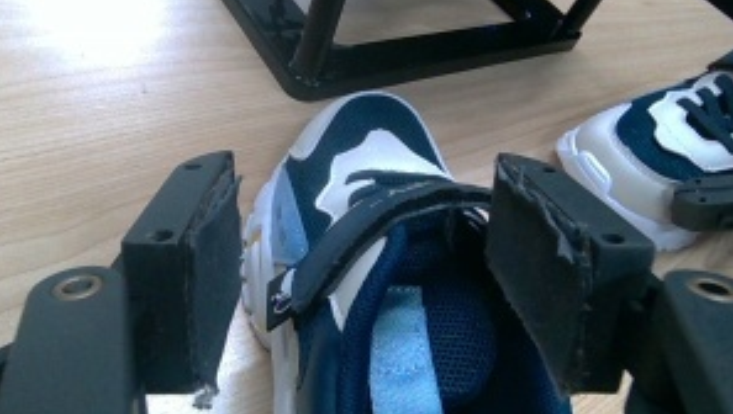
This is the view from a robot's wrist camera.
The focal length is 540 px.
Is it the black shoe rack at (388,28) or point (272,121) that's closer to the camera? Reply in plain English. Point (272,121) is nearer.
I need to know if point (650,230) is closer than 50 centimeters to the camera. Yes
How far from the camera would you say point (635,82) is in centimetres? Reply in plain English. About 44.1 centimeters from the camera.
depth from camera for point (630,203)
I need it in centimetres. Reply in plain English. 29.0 centimeters from the camera.
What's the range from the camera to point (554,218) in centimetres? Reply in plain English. 8.7 centimeters, roughly.
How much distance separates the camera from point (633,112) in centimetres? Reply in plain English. 31.7 centimeters.
